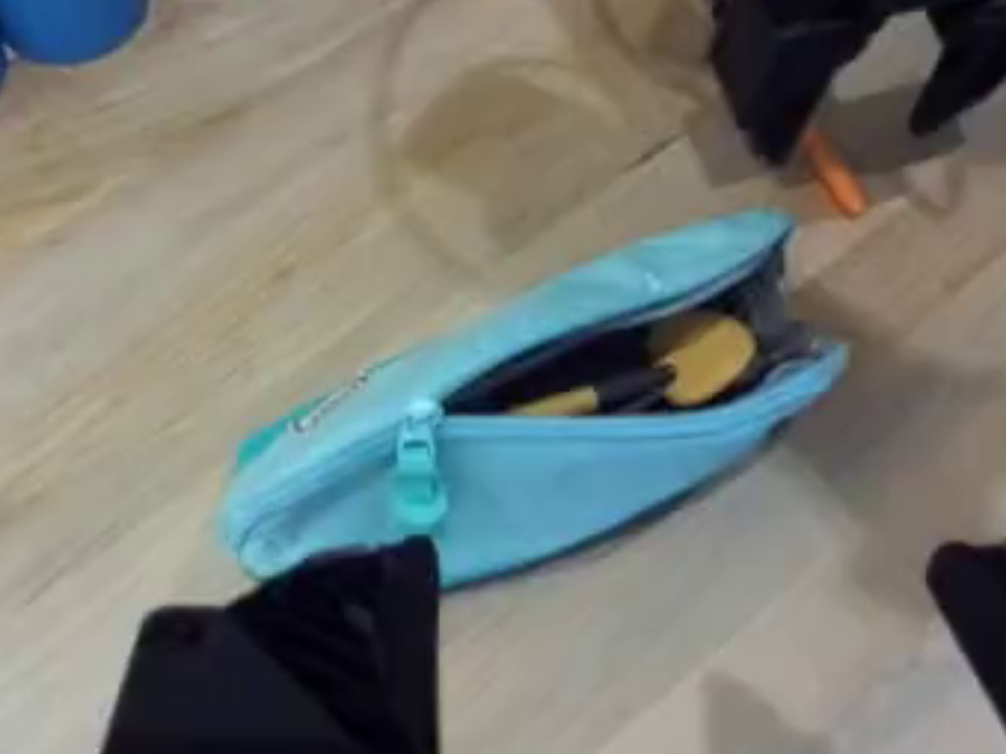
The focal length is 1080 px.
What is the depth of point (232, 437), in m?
0.444
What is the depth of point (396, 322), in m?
0.462
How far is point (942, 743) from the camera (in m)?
0.404
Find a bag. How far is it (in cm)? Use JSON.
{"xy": [538, 428], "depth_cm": 36.5}
